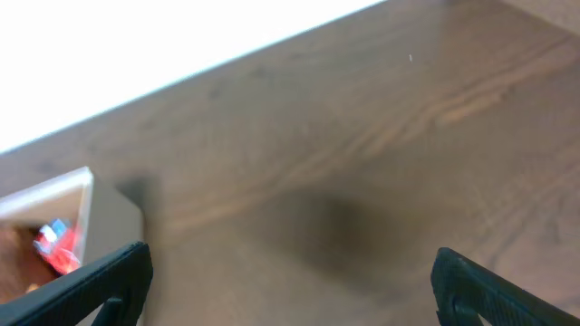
Question: Which is farther out, the point at (387, 54) or the point at (391, 181)? Use a full sentence.
Answer: Comparing the point at (387, 54) with the point at (391, 181), the object at greater depth is the point at (387, 54).

Question: Camera-to-point at (259, 301) range? Use a full sentence.
Answer: Along the camera's viewing axis, the point at (259, 301) is 11.9 in out.

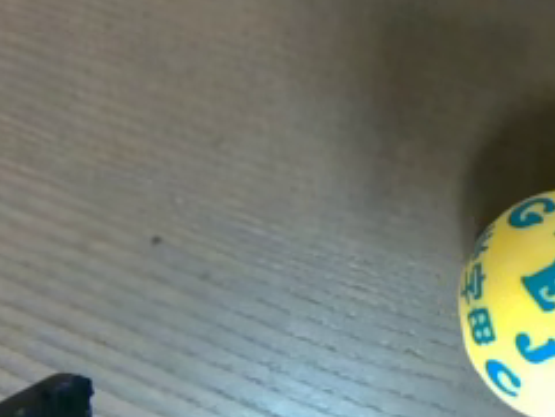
Question: Which is farther out, the point at (500, 374) or the point at (348, 224)? Use a full sentence.
Answer: Comparing the point at (500, 374) with the point at (348, 224), the object at greater depth is the point at (348, 224).

Question: Camera-to-point at (127, 263) range? Use a full sentence.
Answer: Along the camera's viewing axis, the point at (127, 263) is 10.4 in out.

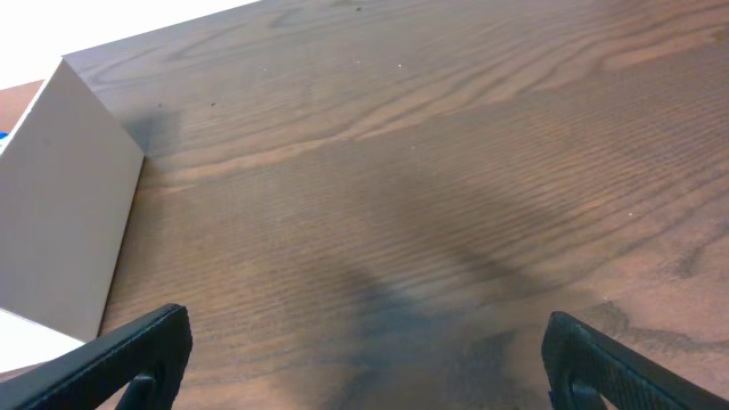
Question: Which is farther out, the point at (263, 337) or the point at (100, 236)? Use a full sentence.
Answer: Comparing the point at (263, 337) with the point at (100, 236), the object at greater depth is the point at (100, 236).

Question: Camera-to-point at (423, 360) range? Use a full sentence.
Answer: Along the camera's viewing axis, the point at (423, 360) is 7.8 in out.

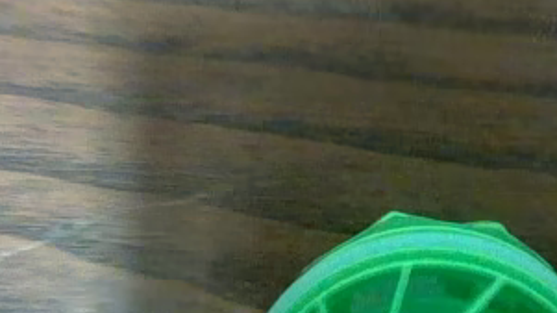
Question: Which is farther out, the point at (274, 71) or the point at (517, 263)? Use a full sentence.
Answer: Comparing the point at (274, 71) with the point at (517, 263), the object at greater depth is the point at (274, 71).

Question: Camera-to-point at (500, 117) range? Use a full sentence.
Answer: Along the camera's viewing axis, the point at (500, 117) is 3.7 in out.

